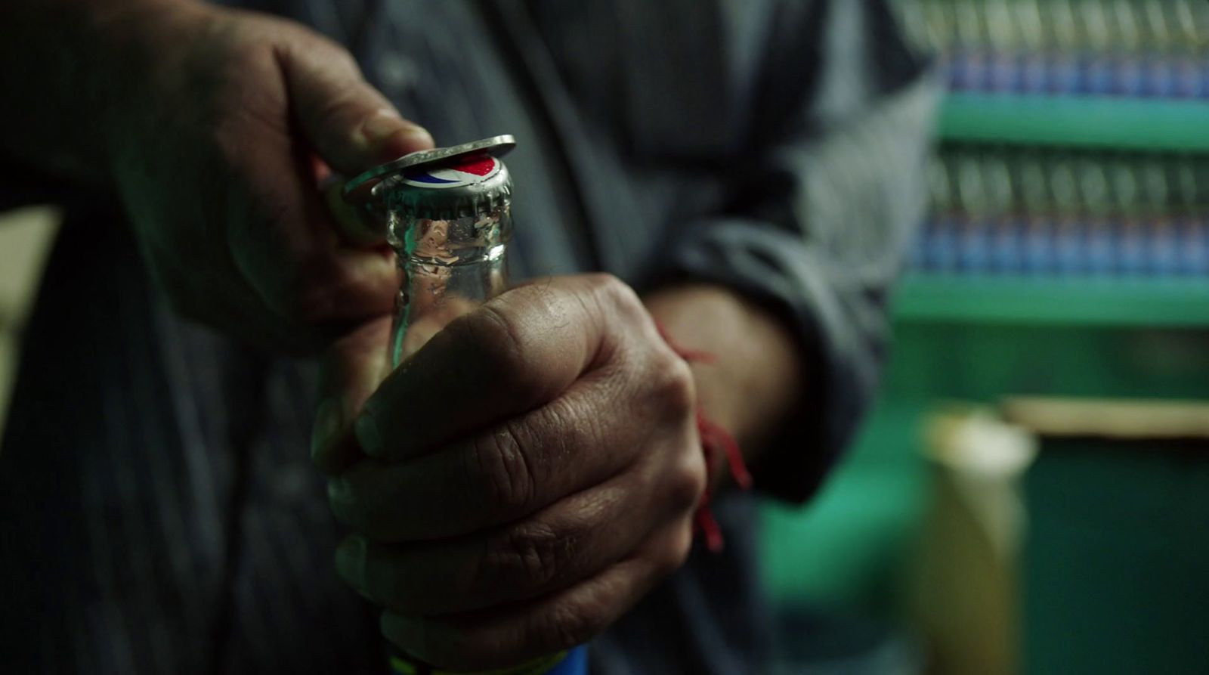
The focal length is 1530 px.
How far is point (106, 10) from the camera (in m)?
0.470
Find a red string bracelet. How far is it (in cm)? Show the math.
Location: (711, 451)
Edge pixels: (660, 323), (721, 548)
Apparent size = √((721 − 660)² + (548 − 323)²) = 233 px
Actual size ≈ 7.0 cm
Distance = focal length × actual size ÷ apparent size = 1530 × 7.0 ÷ 233 = 46.0 cm
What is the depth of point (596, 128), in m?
0.634
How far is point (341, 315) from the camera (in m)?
0.416
